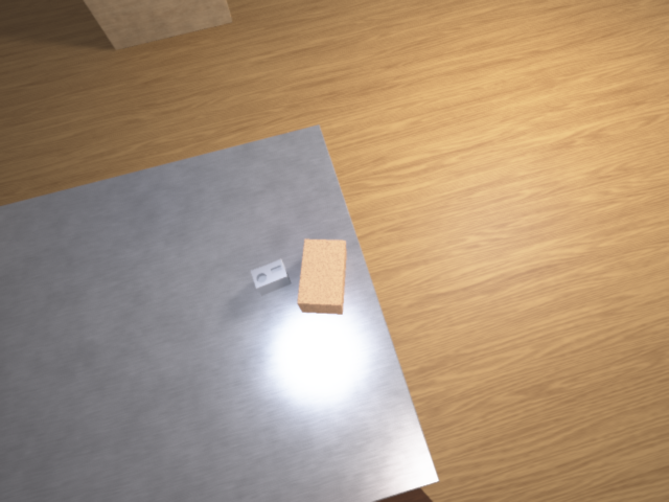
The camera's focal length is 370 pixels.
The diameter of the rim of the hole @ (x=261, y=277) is 21 mm.
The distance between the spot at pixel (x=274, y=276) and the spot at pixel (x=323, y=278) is 105 mm.
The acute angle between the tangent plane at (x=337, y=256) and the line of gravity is 90 degrees.
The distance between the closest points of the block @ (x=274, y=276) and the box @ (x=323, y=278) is 30 mm.
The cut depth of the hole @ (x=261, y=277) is 13 mm.
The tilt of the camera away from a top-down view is 25 degrees.
